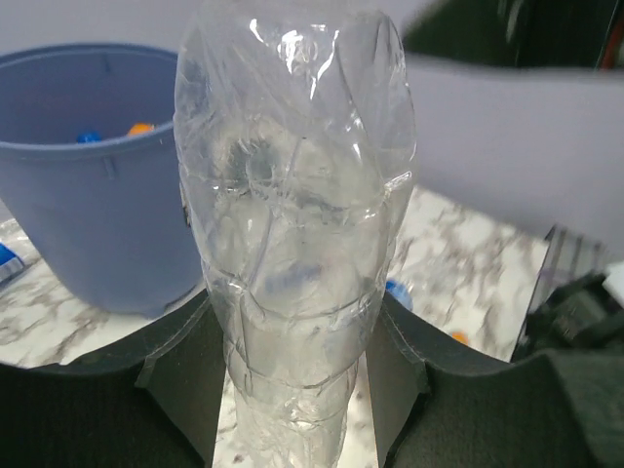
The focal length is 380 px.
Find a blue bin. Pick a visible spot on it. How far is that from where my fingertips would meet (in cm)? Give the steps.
Where the fingertips would meet: at (297, 287), depth ≈ 14.9 cm
Blue bin: at (98, 205), depth ≈ 34.1 cm
Ahead = object depth - fingertip depth = 34.1 - 14.9 = 19.2 cm
Right of the fingertips ≈ -18.8 cm
Down from the fingertips ≈ -4.9 cm
Total distance = √(ahead² + right² + down²) = √(19.2² + (-18.8)² + (-4.9)²) = 27.3 cm
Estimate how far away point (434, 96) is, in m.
0.705
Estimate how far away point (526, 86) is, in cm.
61.3
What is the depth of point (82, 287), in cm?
43.5
